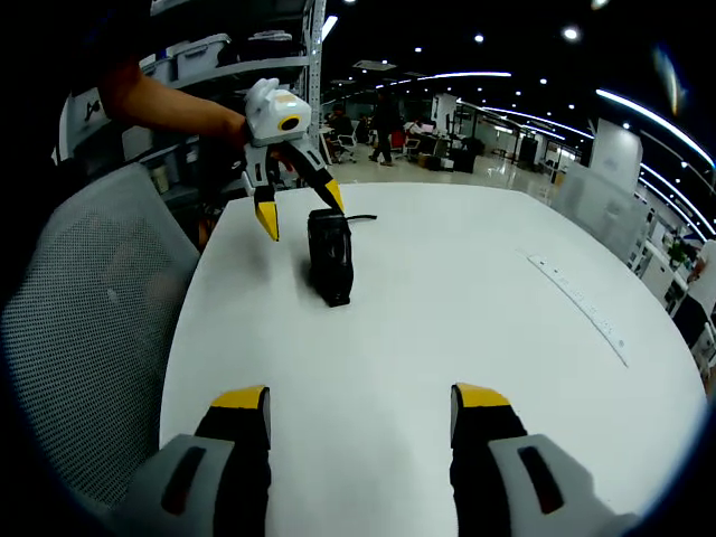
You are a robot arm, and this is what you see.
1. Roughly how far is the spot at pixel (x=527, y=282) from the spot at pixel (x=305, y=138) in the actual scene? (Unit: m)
roughly 0.401 meters
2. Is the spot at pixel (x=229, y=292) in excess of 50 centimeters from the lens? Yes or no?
no
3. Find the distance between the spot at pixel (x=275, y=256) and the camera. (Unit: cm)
33.8 centimeters from the camera.
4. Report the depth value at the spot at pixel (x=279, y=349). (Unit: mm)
The camera is 213 millimeters from the spot at pixel (x=279, y=349).
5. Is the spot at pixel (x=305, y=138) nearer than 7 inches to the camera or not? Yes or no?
no
